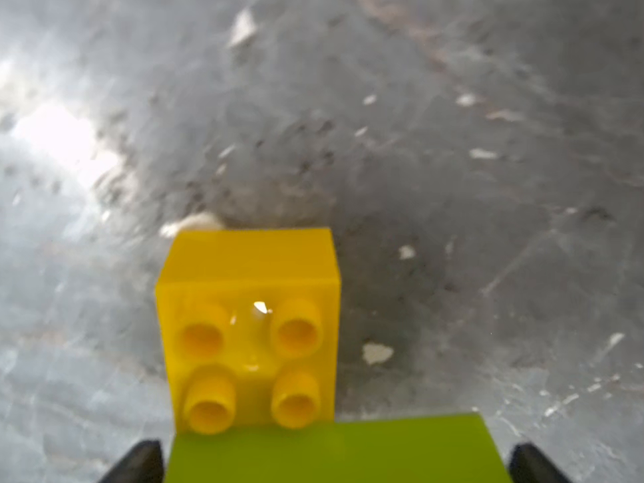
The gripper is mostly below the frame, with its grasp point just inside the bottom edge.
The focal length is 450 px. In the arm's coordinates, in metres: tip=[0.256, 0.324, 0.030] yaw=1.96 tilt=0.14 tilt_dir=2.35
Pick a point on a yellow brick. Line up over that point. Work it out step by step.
Yellow brick: at (248, 286)
Going straight down, the gripper lands at: (347, 464)
Offset right in the image ≈ -0.017 m
Offset up in the image ≈ 0.042 m
Image right, in the arm's axes = (cos(yaw), sin(yaw)) = (cos(1.96), sin(1.96)) = (-0.379, 0.925)
Image up, in the arm's axes = (-sin(yaw), cos(yaw)) = (-0.925, -0.379)
Move = offset right × image right + offset up × image up = -0.017 × (-0.379, 0.925) + 0.042 × (-0.925, -0.379) = (-0.032, -0.032) m
Target = tip + move = (0.256, 0.324) + (-0.032, -0.032) = (0.224, 0.292) m
Distance to move = √((-0.032)² + (-0.032)²) = 0.045 m
Lined up already (within 0.02 m)? 0.045 ≥ 0.02, so no
